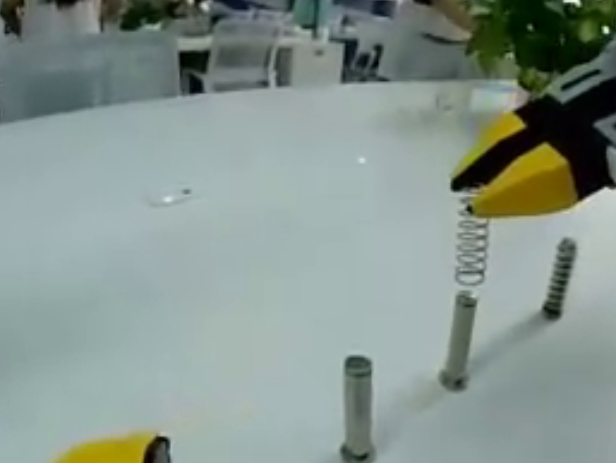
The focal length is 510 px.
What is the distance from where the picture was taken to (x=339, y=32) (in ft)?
15.094

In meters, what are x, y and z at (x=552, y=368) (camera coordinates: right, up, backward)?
(0.143, -0.085, -0.273)

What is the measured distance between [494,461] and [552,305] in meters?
0.154

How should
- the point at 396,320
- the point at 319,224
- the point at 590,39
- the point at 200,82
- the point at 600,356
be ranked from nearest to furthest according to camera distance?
the point at 600,356, the point at 396,320, the point at 319,224, the point at 590,39, the point at 200,82

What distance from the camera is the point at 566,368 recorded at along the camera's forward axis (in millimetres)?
270

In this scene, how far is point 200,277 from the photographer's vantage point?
385 mm

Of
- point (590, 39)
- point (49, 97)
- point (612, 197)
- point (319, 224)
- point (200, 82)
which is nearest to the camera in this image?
point (319, 224)

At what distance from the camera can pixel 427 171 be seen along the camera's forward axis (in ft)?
2.097

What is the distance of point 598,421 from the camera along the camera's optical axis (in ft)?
0.741

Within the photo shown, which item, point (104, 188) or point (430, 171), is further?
point (430, 171)

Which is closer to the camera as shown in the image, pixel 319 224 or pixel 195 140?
pixel 319 224

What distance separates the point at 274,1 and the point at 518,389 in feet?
17.249

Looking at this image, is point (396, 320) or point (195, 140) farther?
point (195, 140)

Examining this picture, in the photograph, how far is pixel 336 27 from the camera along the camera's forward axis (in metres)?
4.640

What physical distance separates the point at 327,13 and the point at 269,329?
4.067 meters

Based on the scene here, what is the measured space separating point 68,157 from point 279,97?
55.9 cm

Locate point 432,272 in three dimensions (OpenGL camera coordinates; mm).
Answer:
(98, -32, -391)

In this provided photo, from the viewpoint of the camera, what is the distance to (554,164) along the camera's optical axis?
7.65 inches

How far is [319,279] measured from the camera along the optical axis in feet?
1.262

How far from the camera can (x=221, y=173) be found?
0.612 meters

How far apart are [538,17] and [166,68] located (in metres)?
0.839

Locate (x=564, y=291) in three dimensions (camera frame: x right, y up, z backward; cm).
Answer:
(17.6, -4.4, -31.8)

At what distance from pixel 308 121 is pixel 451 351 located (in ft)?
2.275
